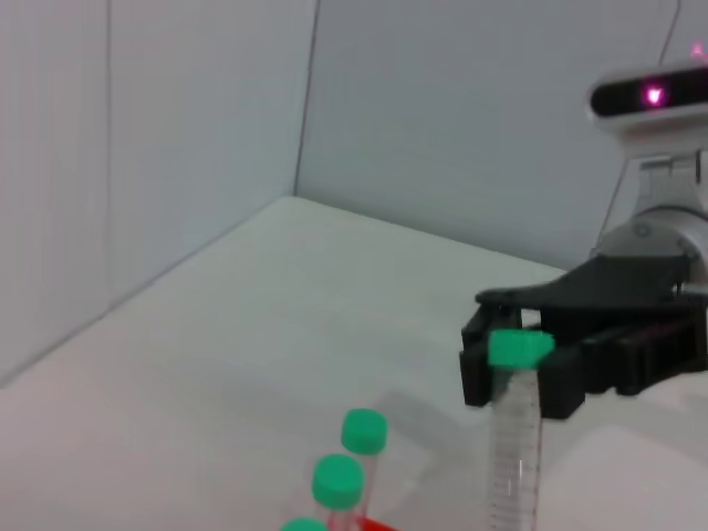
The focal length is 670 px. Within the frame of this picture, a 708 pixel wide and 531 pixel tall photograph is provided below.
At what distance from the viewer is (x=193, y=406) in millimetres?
475

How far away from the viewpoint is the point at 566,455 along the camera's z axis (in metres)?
0.500

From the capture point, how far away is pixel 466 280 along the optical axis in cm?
73.3

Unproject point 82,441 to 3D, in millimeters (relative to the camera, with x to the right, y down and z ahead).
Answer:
(-167, 110, 429)

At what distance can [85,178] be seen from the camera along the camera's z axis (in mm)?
478

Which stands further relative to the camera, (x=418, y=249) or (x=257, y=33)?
(x=418, y=249)

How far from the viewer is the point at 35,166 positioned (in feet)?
1.403

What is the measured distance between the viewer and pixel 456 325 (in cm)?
64.0

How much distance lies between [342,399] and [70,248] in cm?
22.7

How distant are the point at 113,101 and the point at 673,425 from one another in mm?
503

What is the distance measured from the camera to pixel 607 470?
493mm

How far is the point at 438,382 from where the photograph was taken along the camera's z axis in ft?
1.816

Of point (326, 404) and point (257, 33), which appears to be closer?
point (326, 404)

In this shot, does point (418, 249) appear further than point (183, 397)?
Yes

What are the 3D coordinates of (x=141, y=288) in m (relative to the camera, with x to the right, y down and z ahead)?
(-0.181, 0.018, 0.597)

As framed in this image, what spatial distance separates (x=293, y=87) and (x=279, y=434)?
44.0 cm

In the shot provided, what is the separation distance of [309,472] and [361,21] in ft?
1.724

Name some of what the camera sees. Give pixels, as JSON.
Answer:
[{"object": "tube", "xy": [514, 453]}]
